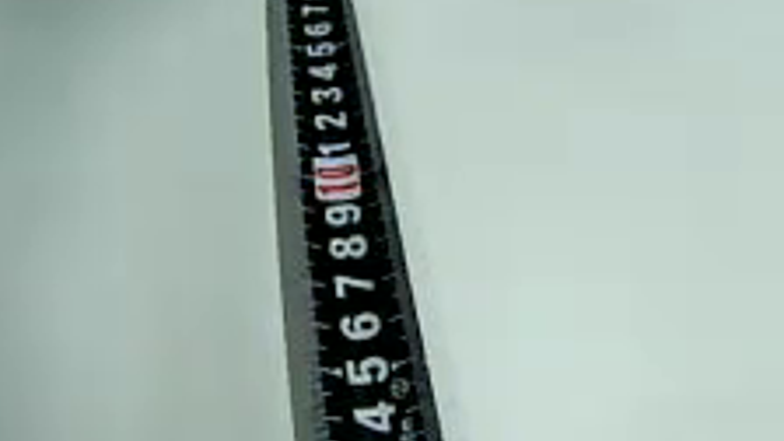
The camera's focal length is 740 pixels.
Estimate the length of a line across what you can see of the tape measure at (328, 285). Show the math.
Actual span ≈ 2.8 cm
Edge pixels: (283, 295), (403, 270)
Span in the image = √((403 - 283)² + (295 - 270)²) = 123 px
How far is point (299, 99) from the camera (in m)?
0.196
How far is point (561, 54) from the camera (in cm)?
21.9
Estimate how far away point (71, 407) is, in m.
0.152
